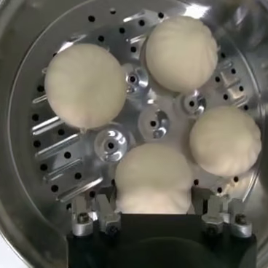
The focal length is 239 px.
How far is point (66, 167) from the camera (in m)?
0.235
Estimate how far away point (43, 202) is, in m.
0.223
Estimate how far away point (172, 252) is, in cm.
12.6
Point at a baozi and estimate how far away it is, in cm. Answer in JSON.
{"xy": [86, 85], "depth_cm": 20.3}
